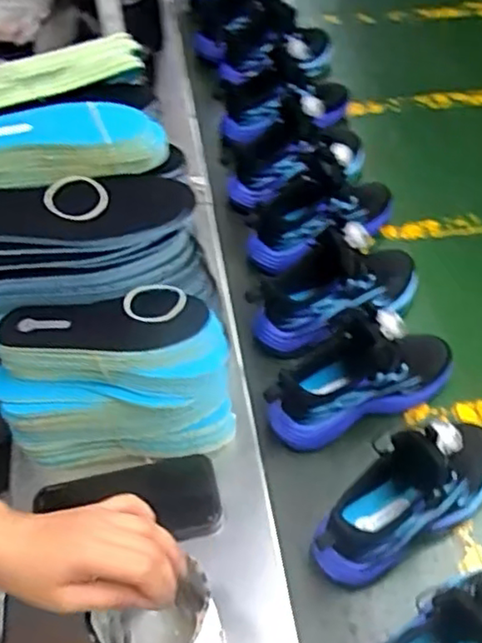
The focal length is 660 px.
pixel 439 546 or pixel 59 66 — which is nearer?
pixel 439 546

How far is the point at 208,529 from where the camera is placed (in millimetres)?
590

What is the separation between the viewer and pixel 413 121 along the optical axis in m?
1.073

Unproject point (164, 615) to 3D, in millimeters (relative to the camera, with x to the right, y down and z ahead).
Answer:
(-55, 211, 463)

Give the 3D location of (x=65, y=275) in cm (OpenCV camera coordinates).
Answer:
(-14.5, -3.7, 57.7)

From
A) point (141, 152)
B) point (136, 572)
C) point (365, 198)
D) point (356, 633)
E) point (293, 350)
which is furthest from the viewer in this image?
point (365, 198)

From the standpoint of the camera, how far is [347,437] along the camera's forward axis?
67.1 centimetres

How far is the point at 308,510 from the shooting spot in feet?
2.159

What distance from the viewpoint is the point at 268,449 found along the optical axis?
69.3 cm

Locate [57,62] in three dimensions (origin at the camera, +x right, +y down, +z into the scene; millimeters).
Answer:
(-175, -249, 690)

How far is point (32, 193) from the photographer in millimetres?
605

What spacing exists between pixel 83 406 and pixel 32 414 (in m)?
0.046

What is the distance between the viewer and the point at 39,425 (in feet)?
1.975

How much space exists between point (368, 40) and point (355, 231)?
0.713 meters

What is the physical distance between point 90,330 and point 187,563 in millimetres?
216

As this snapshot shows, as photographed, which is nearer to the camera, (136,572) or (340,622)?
(136,572)

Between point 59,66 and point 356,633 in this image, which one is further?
point 59,66

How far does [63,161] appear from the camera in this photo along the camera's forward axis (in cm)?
60.3

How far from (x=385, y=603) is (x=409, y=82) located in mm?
1004

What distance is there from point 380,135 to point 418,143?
0.207 ft

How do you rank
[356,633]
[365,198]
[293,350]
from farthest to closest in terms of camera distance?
[365,198]
[293,350]
[356,633]

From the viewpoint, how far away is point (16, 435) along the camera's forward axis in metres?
0.628

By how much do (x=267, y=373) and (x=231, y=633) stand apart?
0.945ft
